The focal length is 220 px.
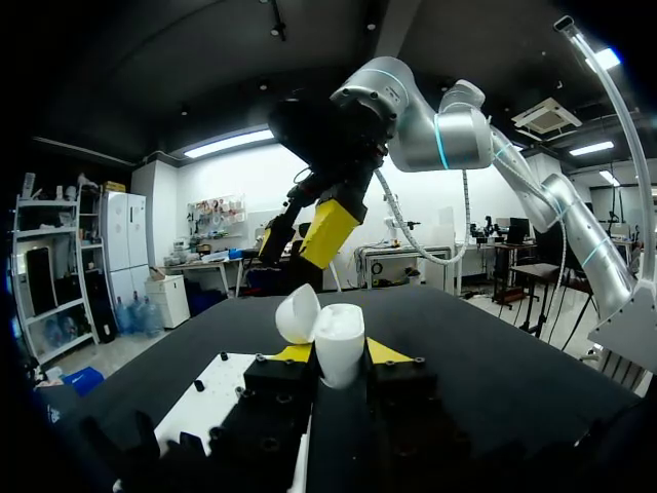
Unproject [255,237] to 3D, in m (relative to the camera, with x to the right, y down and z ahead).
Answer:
(-1.303, -0.308, 3.003)

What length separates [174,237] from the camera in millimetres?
2898

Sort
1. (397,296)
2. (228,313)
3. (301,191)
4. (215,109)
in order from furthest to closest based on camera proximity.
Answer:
(215,109)
(397,296)
(228,313)
(301,191)

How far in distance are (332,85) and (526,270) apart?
3208 millimetres

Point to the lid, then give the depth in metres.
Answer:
(298, 313), 0.115 metres

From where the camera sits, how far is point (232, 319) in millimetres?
454

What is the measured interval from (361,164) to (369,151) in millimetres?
12

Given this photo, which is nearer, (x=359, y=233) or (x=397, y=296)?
(x=397, y=296)

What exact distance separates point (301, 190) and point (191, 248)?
3.549m

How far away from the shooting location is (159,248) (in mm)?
2517

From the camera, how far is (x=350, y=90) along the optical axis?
195mm

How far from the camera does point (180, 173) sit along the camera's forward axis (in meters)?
2.903

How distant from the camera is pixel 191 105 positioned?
6.705ft

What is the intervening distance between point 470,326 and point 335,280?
271.6 centimetres

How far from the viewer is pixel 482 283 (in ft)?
10.038

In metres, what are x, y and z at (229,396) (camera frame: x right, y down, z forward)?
(-0.130, 0.158, 0.185)

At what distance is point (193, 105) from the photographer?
2058 millimetres

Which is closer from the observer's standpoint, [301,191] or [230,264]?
[301,191]

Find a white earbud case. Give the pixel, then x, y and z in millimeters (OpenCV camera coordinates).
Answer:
[342,347], at (-1, 46, 105)
